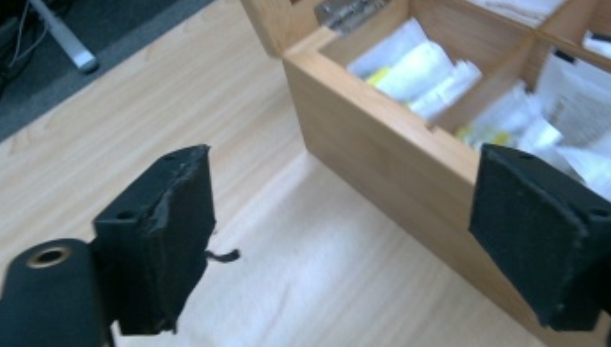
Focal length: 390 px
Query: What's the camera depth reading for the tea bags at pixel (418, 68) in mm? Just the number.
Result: 198
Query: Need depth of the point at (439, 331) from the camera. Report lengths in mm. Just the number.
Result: 172
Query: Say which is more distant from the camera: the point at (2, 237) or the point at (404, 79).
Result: point at (2, 237)
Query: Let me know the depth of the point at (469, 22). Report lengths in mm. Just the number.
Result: 182
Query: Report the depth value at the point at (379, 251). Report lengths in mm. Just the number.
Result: 198
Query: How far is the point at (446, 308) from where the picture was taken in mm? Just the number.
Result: 176
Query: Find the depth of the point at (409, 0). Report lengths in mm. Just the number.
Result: 202
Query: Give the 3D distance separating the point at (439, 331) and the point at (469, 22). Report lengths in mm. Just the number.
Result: 146
